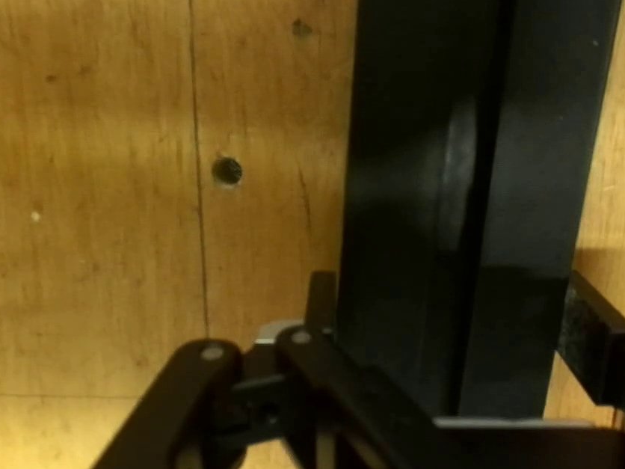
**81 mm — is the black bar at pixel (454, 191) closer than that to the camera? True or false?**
false

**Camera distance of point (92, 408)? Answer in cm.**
about 20.0 cm

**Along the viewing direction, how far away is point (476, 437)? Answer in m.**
about 0.092 m

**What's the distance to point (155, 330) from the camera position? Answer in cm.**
about 19.0 cm

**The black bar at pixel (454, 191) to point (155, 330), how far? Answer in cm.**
about 11.2 cm

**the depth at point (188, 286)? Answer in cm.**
about 18.5 cm

